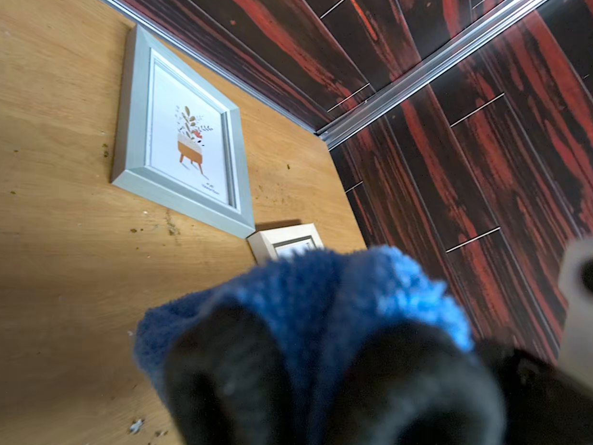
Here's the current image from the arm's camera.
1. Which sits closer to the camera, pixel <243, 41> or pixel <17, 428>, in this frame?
pixel <17, 428>
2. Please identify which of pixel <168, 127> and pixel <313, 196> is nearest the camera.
pixel <168, 127>
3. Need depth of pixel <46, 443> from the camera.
0.178 m
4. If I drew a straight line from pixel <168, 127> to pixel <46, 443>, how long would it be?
0.268 m
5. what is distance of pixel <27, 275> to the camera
0.208 m
